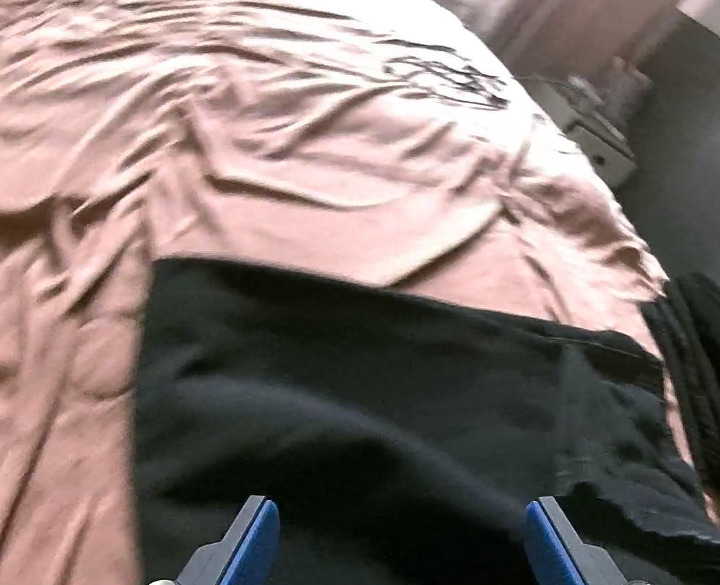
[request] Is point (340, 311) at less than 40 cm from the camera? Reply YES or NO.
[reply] YES
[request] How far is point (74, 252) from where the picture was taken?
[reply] Approximately 24.8 cm
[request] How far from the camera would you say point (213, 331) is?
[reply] Approximately 23.7 cm
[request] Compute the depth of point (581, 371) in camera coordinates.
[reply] Approximately 32.1 cm
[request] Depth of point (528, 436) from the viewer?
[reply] Approximately 27.9 cm
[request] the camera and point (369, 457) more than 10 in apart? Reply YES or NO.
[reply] NO
